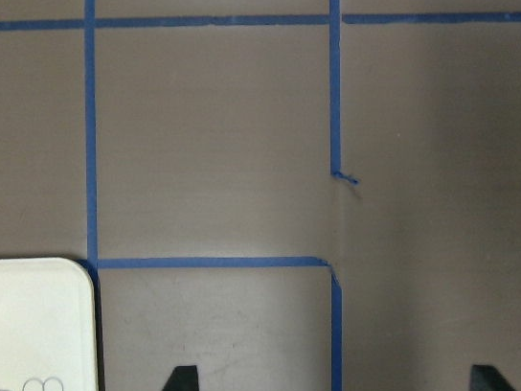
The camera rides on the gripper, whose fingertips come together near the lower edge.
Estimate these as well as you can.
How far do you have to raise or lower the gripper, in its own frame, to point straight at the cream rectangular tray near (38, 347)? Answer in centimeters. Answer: Shift 10.5 centimeters down.
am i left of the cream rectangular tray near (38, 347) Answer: No.
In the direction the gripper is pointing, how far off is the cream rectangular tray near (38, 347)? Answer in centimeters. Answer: 26.7 centimeters from the fingertips.
